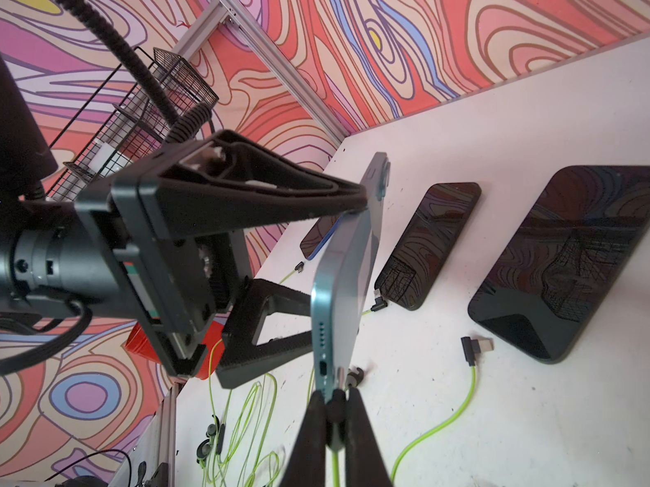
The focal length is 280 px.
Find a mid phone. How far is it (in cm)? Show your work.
Pixel: (432, 243)
Opposite edges: (393, 302), (459, 182)
Apparent size = sqrt((459 - 393)^2 + (302 - 182)^2) = 137 px
True size: about 15.1 cm
Distance from the camera = focal length * true size / apparent size = 280 * 15.1 / 137 = 30.9 cm
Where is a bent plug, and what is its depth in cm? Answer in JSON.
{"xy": [378, 303], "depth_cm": 31.5}
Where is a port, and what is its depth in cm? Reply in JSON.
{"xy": [322, 367], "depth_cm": 9.3}
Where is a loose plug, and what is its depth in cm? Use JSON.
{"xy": [472, 348], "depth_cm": 21.6}
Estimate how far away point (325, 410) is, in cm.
8.1
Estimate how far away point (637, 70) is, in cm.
24.9
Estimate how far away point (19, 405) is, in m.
0.54
